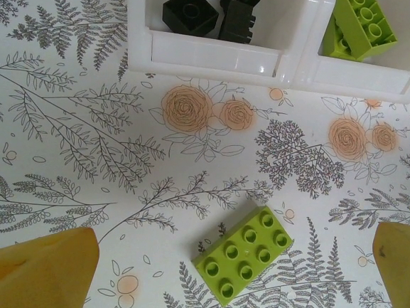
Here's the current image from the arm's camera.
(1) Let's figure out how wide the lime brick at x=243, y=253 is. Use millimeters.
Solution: 33 mm
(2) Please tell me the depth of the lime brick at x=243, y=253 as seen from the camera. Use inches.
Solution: 7.2 in
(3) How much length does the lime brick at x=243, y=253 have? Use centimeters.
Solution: 6.3 cm
